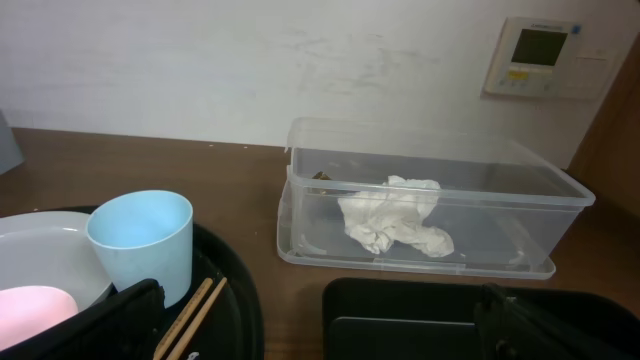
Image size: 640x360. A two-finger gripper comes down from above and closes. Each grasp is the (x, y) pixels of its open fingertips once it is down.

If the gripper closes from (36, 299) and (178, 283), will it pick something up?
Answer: No

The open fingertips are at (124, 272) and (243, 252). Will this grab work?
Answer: No

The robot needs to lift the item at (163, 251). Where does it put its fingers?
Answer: [[82, 257], [202, 230]]

